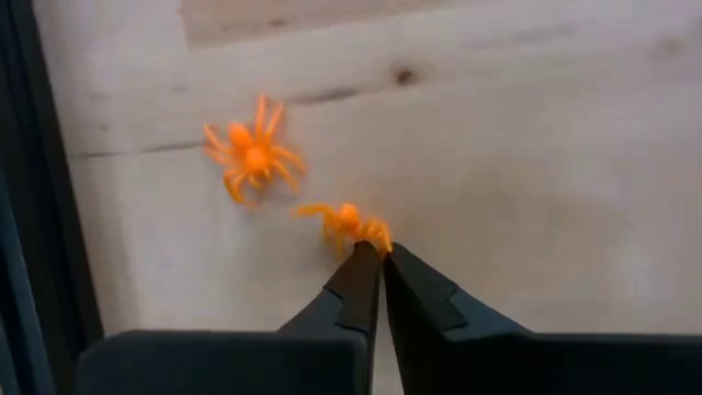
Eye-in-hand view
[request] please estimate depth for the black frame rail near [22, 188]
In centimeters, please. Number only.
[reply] 10.3
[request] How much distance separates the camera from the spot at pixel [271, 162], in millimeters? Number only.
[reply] 101
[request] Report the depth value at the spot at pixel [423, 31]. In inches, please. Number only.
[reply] 3.6
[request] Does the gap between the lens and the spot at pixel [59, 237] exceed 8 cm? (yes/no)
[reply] Yes.
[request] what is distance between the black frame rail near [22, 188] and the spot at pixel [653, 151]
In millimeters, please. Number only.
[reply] 174
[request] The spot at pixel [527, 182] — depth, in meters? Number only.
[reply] 0.094
